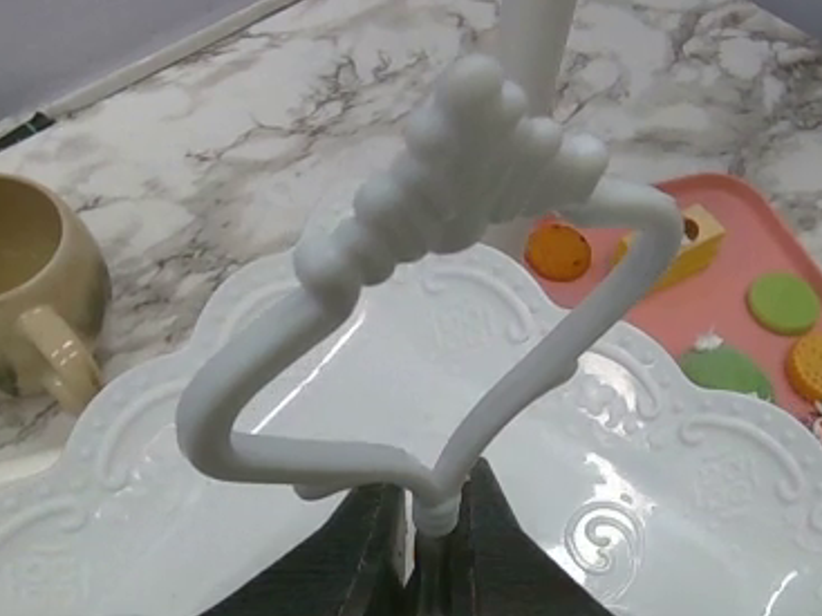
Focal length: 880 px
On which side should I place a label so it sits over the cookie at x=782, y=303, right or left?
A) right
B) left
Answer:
A
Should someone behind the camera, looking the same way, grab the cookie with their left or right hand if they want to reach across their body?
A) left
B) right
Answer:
A
